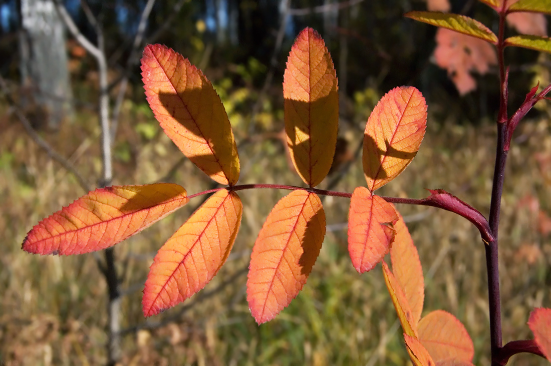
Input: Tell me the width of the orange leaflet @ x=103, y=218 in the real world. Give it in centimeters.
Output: Somewhere near 1.2 cm.
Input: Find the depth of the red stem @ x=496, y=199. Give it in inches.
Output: Somewhere near 5.4 in.
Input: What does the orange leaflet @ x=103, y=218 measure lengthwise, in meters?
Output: Best guess, 0.036 m.
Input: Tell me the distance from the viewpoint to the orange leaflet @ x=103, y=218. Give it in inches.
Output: Roughly 5.3 in.
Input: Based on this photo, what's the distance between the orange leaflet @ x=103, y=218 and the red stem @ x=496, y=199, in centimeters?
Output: approx 8.3 cm
